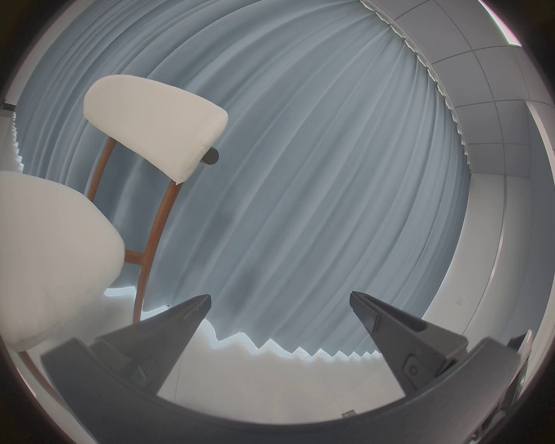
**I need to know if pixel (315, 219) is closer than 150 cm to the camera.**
Yes

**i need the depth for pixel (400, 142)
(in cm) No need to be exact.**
Roughly 62 cm from the viewpoint.

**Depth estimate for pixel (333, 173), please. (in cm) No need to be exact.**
Approximately 53 cm.

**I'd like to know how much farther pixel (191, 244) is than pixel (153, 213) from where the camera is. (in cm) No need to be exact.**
Around 9 cm, I think.

